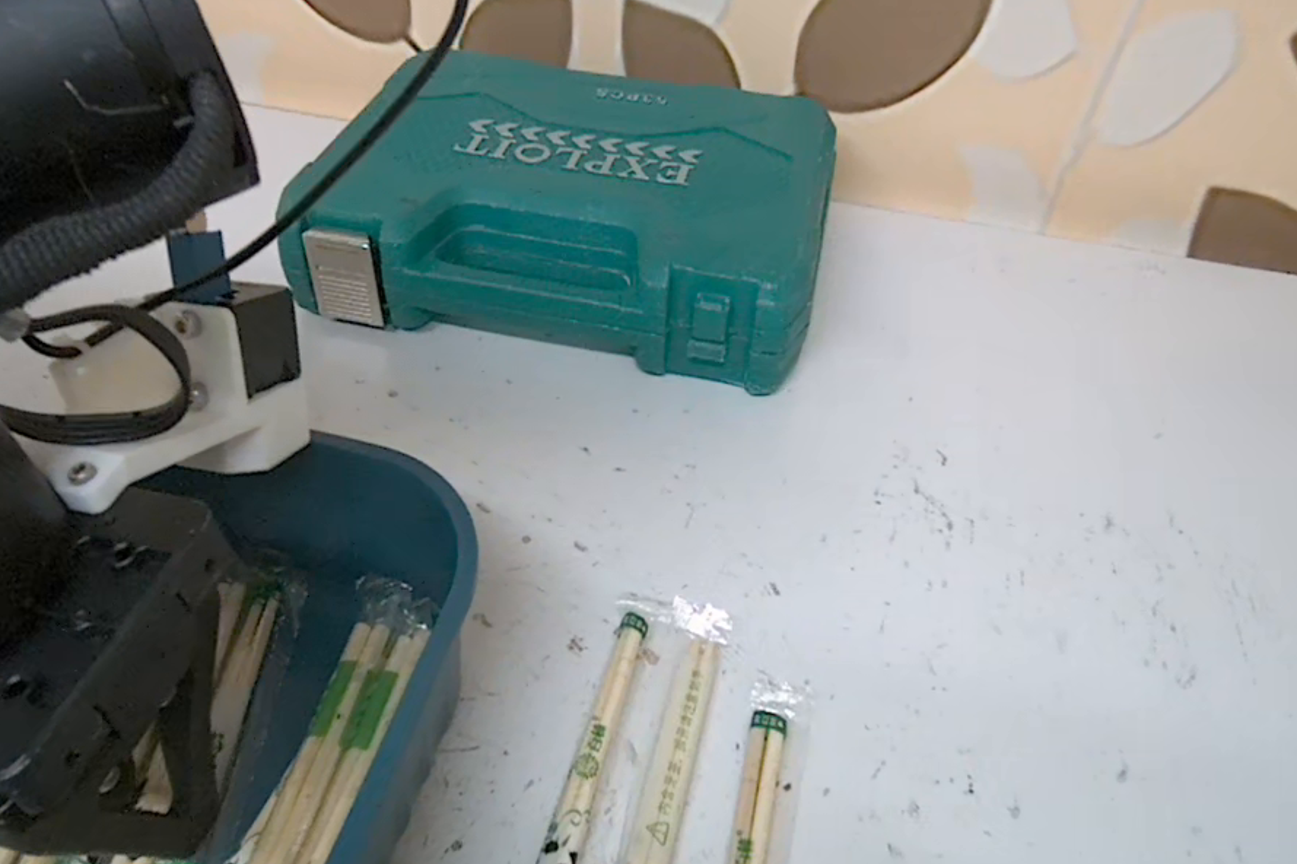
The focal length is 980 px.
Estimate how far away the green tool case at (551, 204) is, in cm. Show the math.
Real size ≈ 22.4 cm
Opposite edges: (352, 170), (819, 252)
Size in the image = sqrt((819 - 352)^2 + (252 - 170)^2) = 474 px
Depth = focal length * real size / size in the image = 980 * 22.4 / 474 = 46.3 cm
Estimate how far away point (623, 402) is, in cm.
44.3
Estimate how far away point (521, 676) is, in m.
0.338
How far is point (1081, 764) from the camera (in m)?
0.321
